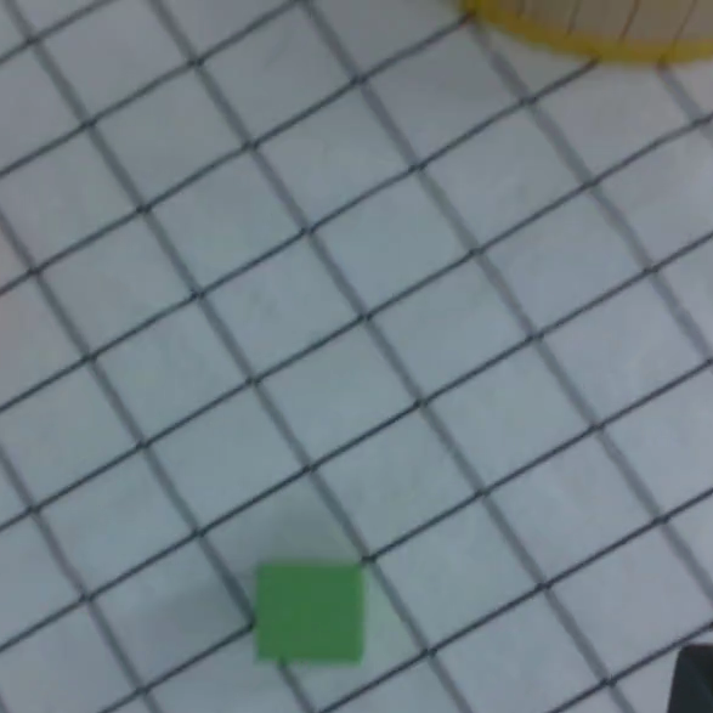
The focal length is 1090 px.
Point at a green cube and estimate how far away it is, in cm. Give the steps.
Position in the image: (307, 593)
Endpoints: (257, 610), (364, 613)
Size in pixels = √((364 - 257)² + (613 - 610)²) = 107 px
Real size ≈ 3.5 cm
Depth = focal length · real size / size in pixels = 1090 · 3.5 / 107 = 35.7 cm
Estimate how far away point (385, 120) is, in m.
0.417
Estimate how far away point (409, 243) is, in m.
0.409
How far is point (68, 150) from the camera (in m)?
0.424
